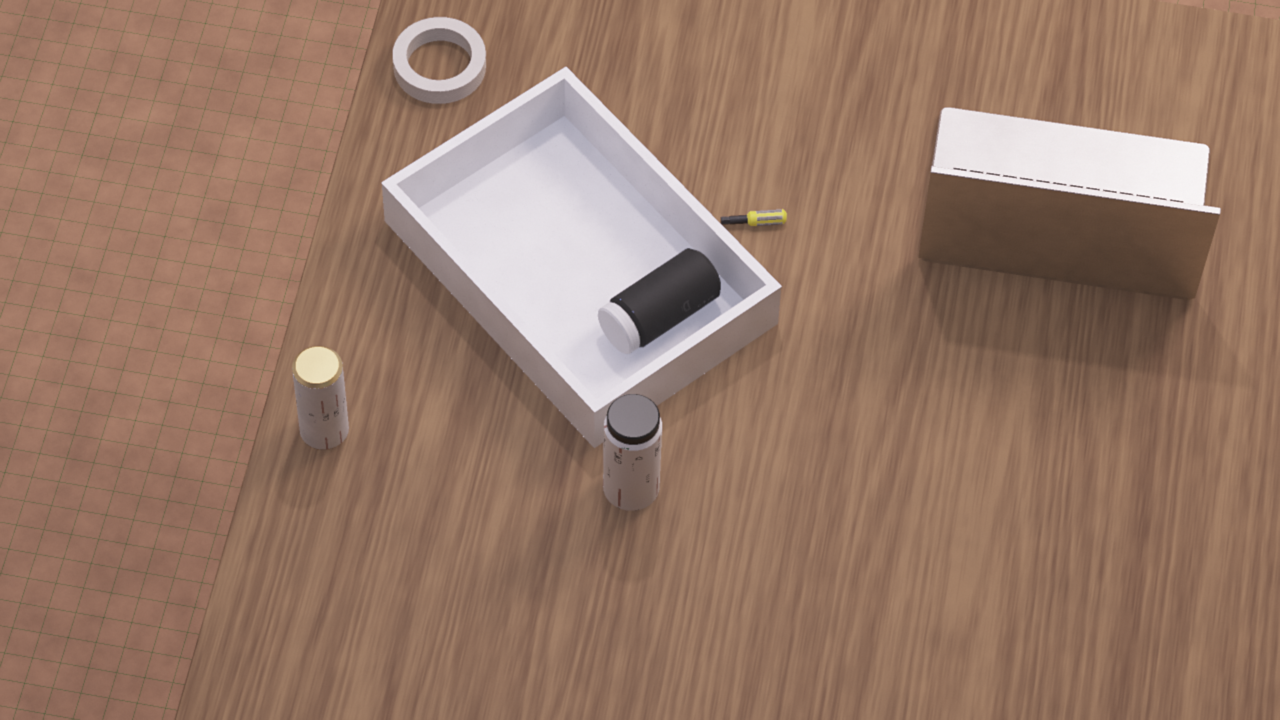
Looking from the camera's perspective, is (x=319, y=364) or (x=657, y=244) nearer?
(x=319, y=364)

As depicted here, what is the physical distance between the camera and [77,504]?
479.7 cm

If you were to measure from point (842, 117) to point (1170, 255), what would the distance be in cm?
43.8

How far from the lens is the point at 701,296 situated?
12.825 ft

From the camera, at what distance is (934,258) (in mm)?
3984

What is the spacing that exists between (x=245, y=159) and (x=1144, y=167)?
1.55 meters

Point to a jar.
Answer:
(659, 301)

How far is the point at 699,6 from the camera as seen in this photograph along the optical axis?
4185mm

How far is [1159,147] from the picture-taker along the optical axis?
4.07 metres

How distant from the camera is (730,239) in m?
3.92

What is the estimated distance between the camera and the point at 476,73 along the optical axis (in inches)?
161.31

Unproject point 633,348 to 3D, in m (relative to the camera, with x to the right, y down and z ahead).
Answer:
(-0.007, -0.013, 3.887)

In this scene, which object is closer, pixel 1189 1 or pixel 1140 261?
pixel 1140 261

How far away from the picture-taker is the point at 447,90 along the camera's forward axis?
4083mm

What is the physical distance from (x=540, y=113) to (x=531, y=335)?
327 mm

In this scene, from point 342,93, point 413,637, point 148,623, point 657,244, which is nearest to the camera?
point 413,637

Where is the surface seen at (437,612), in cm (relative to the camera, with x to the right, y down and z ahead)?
(-21.3, 26.6, 374.8)

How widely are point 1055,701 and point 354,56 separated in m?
1.90
